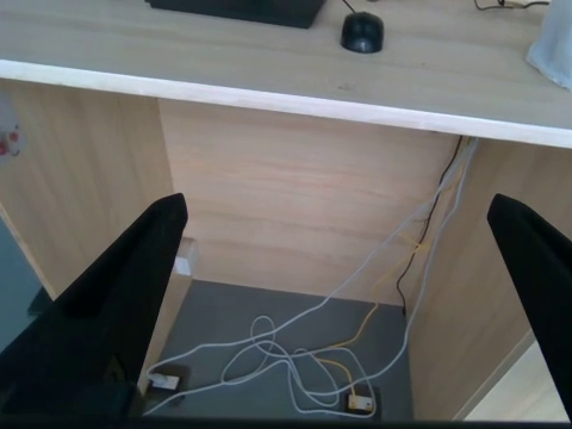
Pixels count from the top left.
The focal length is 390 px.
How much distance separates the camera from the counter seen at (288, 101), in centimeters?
Approximately 34 cm.
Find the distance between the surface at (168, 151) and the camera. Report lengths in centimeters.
Approximately 98 cm.
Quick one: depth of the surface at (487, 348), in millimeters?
Approximately 673 mm.
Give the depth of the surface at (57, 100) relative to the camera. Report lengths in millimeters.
Approximately 580 mm.
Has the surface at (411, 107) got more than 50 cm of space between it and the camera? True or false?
False.
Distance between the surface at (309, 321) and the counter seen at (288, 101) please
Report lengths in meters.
Approximately 0.98 m.
